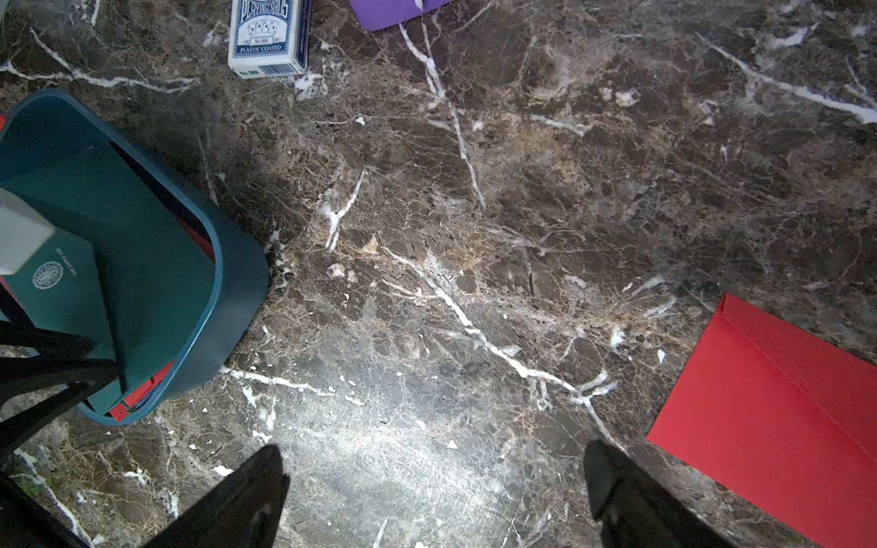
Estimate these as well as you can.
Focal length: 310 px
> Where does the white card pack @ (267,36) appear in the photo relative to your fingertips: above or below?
above
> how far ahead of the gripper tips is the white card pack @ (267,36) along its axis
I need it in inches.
10.2in
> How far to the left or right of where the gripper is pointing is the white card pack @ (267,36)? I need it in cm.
14.6cm to the left
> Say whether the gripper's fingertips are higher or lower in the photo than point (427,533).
higher
